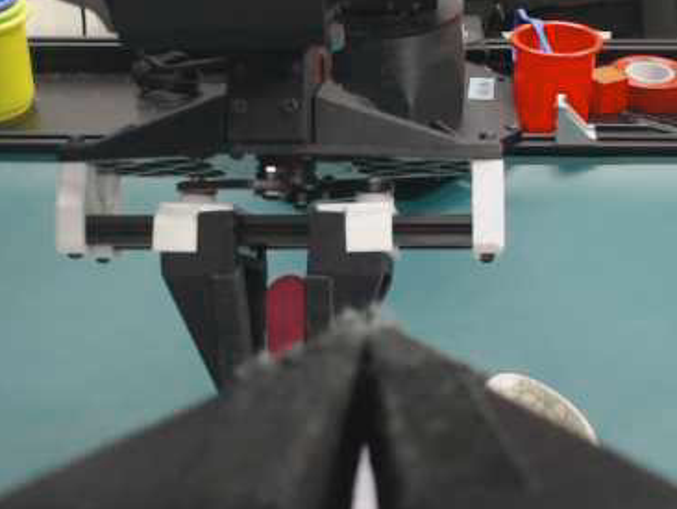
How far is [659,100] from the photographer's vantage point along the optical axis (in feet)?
2.92

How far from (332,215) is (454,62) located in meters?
0.41

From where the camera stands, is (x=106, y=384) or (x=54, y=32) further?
(x=54, y=32)

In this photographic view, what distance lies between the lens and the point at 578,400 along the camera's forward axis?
1.958ft

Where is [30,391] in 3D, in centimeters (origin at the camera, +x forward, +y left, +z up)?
(60.9, 15.9, -7.1)

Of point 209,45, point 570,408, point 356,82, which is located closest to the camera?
point 209,45

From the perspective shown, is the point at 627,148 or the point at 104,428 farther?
the point at 627,148

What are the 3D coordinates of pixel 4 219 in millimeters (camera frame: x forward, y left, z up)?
(758, 213, 22)

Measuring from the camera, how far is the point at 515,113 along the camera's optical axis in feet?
2.87

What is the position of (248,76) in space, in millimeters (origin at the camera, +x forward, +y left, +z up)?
(383, 29, 57)

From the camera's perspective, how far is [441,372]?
0.317 feet

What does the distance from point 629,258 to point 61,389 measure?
13.49 inches

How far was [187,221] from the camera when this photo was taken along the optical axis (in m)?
0.39

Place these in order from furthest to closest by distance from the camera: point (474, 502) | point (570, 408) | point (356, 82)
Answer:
point (356, 82)
point (570, 408)
point (474, 502)

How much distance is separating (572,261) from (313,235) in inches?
14.13

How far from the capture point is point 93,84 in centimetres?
94.2

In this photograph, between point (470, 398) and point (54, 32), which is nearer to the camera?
point (470, 398)

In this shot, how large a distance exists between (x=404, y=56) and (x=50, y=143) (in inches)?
10.44

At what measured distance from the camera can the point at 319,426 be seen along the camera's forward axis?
8.3cm

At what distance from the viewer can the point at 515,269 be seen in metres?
0.70

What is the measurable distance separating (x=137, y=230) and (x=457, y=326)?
0.29 meters

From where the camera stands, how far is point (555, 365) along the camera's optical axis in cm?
62.1

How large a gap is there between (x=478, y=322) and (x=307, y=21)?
332 mm
